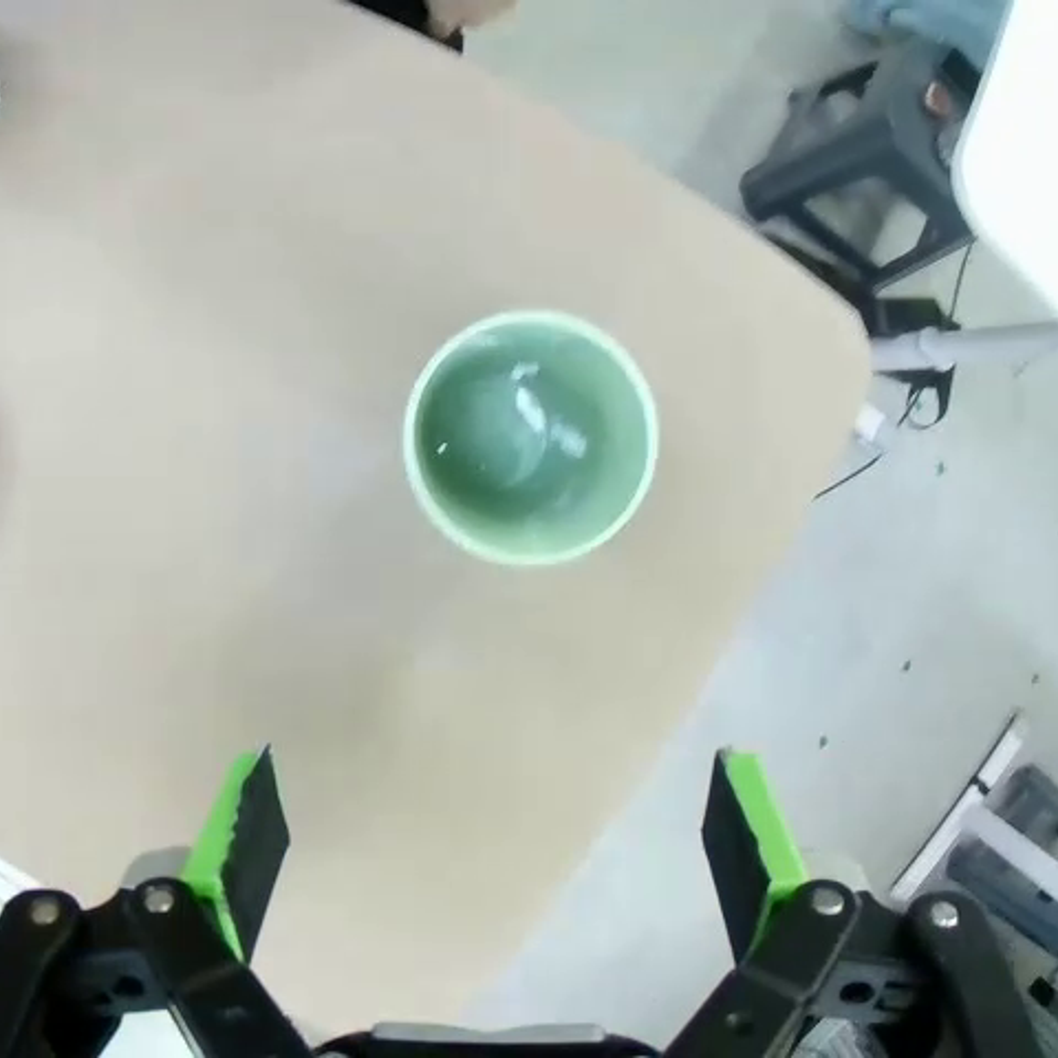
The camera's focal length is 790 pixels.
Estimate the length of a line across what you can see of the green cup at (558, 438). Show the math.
Actual size ≈ 8.8 cm
Opposite edges: (404, 438), (657, 438)
Size in pixels = 657 − 404 = 253 px
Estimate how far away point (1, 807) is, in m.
0.454
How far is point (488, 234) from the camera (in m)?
0.409
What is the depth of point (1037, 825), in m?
1.456
